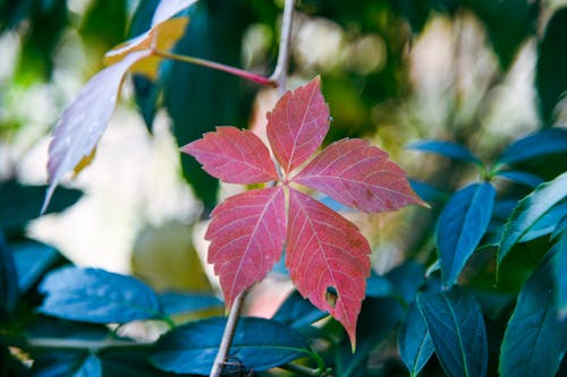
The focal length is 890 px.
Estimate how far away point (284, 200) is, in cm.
36.6
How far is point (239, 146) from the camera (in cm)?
36.9
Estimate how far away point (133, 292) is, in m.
0.474
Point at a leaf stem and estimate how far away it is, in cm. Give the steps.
Pixel: (217, 67)
Endpoints: (152, 51), (276, 83)
Apparent size = √((276 - 152)² + (83 - 51)²) = 128 px
Physical size ≈ 5.9 cm
Depth = focal length × physical size / apparent size = 890 × 5.9 / 128 = 41.0 cm
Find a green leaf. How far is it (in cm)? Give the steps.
Pixel: (244, 348)
Endpoints: (153, 351), (303, 340)
Apparent size = √((303 - 153)² + (351 - 340)²) = 150 px
Physical size ≈ 7.0 cm
Depth = focal length × physical size / apparent size = 890 × 7.0 / 150 = 41.5 cm
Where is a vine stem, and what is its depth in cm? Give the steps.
Pixel: (227, 335)
Endpoints: (213, 376), (244, 290)
Apparent size = √((244 - 213)² + (376 - 290)²) = 91 px
Physical size ≈ 3.7 cm
Depth = focal length × physical size / apparent size = 890 × 3.7 / 91 = 36.2 cm
